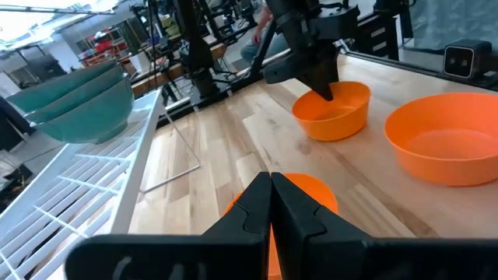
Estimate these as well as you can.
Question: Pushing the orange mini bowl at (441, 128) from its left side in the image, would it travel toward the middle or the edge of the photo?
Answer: the edge

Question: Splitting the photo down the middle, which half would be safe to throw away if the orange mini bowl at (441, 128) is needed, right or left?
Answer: left

